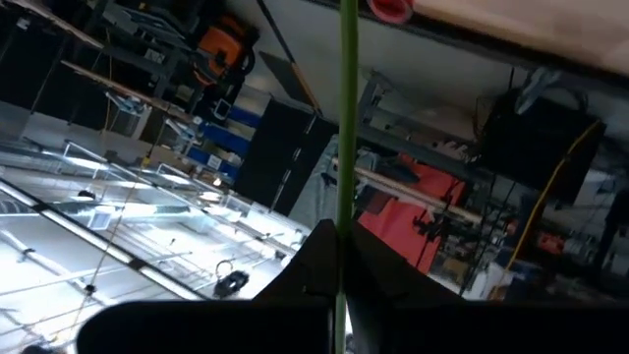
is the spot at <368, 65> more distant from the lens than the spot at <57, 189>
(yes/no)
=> No.
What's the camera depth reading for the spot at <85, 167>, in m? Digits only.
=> 5.04
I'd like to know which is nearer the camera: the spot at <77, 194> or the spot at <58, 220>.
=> spot at <58, 220>
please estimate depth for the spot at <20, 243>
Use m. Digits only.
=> 3.42
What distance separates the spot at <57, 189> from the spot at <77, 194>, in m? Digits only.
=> 0.24
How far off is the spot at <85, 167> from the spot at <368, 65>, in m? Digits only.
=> 4.84
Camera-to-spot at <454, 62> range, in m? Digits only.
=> 2.03
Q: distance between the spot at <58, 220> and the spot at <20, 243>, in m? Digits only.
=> 1.03
